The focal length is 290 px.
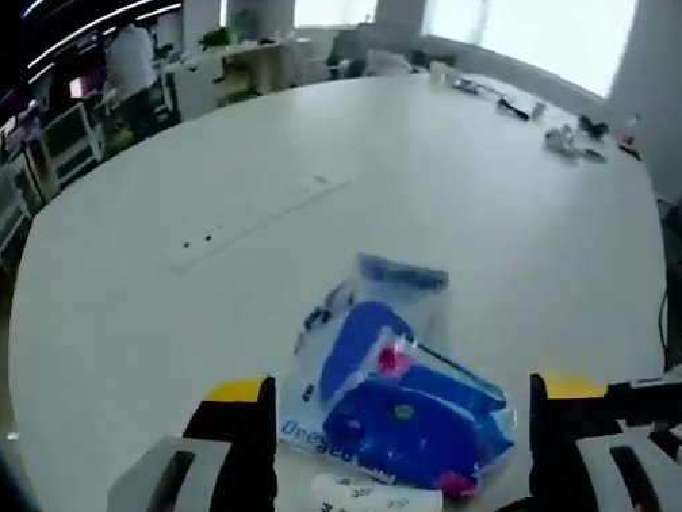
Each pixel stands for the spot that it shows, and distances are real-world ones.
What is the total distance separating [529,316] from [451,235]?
0.492 ft

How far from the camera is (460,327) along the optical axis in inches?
10.55

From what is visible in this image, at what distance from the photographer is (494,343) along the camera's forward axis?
252 mm

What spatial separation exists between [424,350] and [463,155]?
455mm

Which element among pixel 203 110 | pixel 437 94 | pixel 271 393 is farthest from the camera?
pixel 203 110

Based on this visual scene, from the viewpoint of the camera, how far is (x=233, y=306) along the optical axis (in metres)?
0.289

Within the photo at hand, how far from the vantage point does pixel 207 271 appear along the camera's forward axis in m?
0.323

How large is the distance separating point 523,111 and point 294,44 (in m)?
2.462

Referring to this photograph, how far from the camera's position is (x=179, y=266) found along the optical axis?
32.8 centimetres

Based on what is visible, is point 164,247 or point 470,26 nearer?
point 164,247

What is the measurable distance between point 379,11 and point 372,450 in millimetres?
3324

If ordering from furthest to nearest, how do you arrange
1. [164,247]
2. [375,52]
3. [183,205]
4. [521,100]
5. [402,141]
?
[375,52] > [521,100] > [402,141] > [183,205] > [164,247]

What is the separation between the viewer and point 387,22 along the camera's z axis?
2165 mm

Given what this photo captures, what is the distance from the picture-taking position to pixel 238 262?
1.091 ft

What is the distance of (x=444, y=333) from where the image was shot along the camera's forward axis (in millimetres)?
264

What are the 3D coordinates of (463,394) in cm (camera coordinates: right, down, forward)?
(9.5, 11.4, 19.8)

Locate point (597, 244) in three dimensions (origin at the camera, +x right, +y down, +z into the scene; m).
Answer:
(0.441, -0.021, 0.352)

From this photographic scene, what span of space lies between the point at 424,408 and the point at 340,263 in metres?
0.189

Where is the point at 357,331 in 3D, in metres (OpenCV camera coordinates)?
(0.015, 0.069, 0.259)

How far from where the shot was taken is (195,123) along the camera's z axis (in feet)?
2.229

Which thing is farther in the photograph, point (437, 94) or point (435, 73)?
point (435, 73)

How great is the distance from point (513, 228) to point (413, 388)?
0.305m

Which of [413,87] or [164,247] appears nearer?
[164,247]
